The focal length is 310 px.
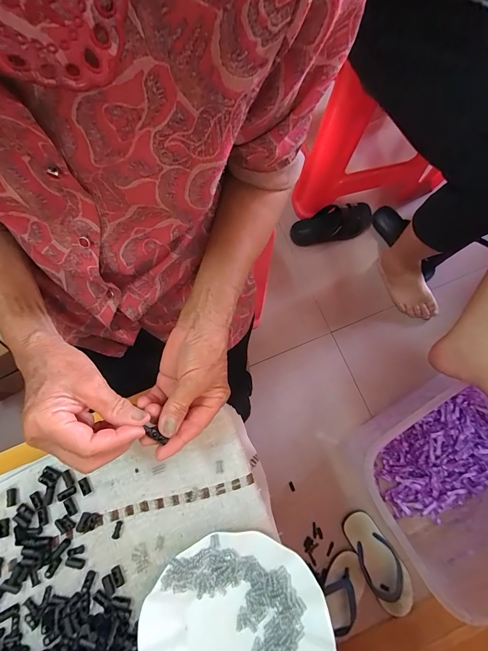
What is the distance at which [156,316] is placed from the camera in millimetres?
435

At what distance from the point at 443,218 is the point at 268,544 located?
643 millimetres

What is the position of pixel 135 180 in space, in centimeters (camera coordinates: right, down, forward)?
(-9.0, -12.1, 26.2)

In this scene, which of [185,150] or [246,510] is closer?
[185,150]

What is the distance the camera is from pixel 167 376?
0.340 m

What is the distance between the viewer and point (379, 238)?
93.9 cm

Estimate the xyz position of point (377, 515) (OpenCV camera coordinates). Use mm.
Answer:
(331, 471, 780)

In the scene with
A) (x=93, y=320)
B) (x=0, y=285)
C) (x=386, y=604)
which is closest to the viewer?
(x=0, y=285)

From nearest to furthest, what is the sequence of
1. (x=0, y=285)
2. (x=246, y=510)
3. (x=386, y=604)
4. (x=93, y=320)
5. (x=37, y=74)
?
(x=37, y=74), (x=0, y=285), (x=246, y=510), (x=93, y=320), (x=386, y=604)

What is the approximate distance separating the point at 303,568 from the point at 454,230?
0.618 metres

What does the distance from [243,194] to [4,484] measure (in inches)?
16.55

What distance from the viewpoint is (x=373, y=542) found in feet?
2.520

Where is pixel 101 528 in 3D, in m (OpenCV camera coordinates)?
(-0.157, 0.225, 0.348)

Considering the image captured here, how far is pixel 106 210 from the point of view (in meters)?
0.308

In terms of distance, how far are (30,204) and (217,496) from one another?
0.352 m

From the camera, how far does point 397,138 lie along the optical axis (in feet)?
3.626

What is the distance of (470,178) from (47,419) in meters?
0.692

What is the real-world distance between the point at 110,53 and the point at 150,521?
40.8cm

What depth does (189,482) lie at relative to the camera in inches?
14.10

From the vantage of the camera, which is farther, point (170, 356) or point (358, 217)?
point (358, 217)

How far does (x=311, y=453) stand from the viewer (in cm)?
83.8

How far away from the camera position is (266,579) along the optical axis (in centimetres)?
32.9

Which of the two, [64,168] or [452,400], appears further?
[452,400]
